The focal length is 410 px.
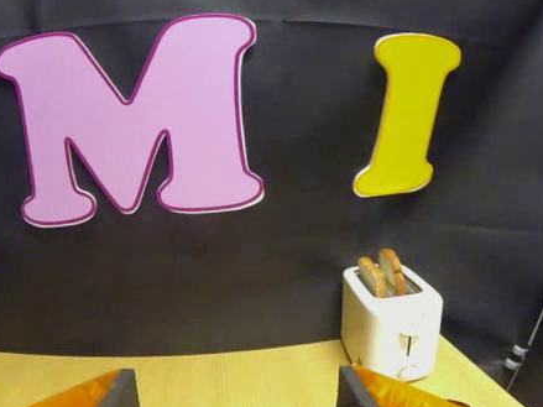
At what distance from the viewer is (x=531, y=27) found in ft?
1.944

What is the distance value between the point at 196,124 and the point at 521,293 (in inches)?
28.49

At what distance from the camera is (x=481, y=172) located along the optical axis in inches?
25.88

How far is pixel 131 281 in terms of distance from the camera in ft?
1.951

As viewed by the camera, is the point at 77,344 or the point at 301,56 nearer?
the point at 301,56

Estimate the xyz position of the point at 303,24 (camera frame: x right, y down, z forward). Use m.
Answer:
(0.053, -0.291, 0.517)

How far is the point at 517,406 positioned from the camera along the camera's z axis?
16.55 inches

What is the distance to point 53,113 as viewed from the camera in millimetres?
465

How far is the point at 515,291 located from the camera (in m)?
0.688

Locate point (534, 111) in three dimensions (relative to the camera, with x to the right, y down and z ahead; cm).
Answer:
(51.6, -19.7, 62.8)

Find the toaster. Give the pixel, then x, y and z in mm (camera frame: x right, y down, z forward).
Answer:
[390,324], at (173, 193, 525)

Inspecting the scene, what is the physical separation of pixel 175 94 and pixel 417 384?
0.605 metres

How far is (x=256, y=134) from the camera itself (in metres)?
0.554

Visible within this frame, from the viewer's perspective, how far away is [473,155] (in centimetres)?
65.0

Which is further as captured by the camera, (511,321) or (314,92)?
(511,321)

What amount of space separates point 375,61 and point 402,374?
0.536m

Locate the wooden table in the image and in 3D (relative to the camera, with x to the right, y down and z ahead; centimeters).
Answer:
[234, 391], at (-5.2, 34.4, 57.3)

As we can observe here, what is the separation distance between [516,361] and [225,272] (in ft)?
2.204

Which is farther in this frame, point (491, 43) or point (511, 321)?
point (511, 321)
